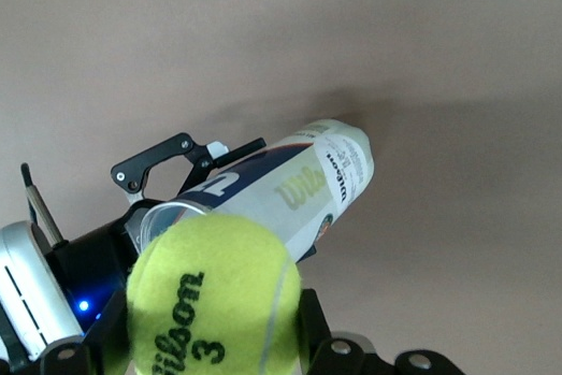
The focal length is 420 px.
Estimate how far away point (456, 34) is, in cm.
30.2
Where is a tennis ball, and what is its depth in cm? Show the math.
Position in the image: (214, 290)
Opposite edges: (129, 312), (297, 312)
Size in pixels = 297 − 129 = 168 px
Real size ≈ 5.6 cm
Depth = focal length × real size ÷ size in pixels = 420 × 5.6 ÷ 168 = 14.0 cm
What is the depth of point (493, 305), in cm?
37.1
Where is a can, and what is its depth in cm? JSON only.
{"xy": [296, 186], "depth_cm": 24.1}
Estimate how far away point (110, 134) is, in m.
0.516
